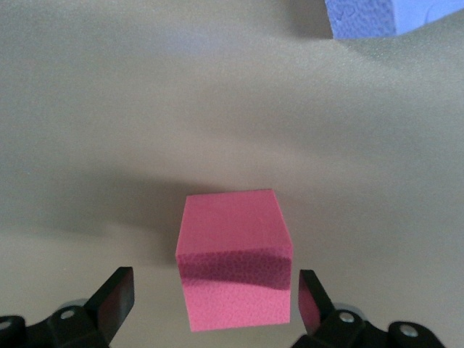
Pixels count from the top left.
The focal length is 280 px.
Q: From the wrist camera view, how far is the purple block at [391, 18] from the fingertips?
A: Approximately 15.2 cm.
